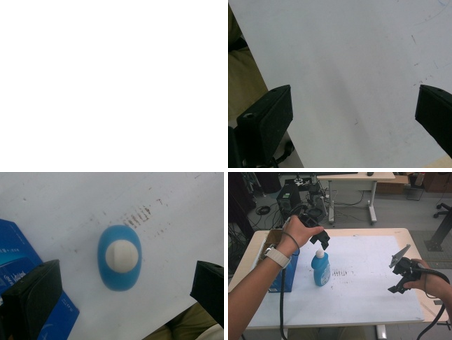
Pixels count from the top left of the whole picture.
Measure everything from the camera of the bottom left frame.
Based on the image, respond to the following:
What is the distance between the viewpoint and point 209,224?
0.34 metres

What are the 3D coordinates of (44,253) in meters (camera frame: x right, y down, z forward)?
(-0.149, -0.005, 0.334)

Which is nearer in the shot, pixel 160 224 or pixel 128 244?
pixel 128 244

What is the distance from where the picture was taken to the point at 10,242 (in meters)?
0.27

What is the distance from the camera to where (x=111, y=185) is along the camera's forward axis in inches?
12.89

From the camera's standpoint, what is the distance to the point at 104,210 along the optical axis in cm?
33.1

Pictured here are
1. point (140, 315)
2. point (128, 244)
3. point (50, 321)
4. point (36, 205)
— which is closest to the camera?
point (128, 244)

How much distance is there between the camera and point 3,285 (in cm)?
19.2

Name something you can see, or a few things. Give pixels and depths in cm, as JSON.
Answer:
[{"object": "white cap", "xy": [122, 256], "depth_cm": 14.5}]

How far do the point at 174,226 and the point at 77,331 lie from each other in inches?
12.80

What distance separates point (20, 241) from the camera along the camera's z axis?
0.982 ft

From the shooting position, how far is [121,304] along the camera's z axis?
349 mm

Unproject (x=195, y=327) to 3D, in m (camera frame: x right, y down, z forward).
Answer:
(0.268, 0.230, 0.487)

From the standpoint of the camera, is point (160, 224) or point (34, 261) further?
point (160, 224)

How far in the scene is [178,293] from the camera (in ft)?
1.15

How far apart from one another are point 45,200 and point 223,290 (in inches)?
13.75

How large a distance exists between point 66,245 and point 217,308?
0.996 ft

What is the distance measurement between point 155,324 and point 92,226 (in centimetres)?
26.9
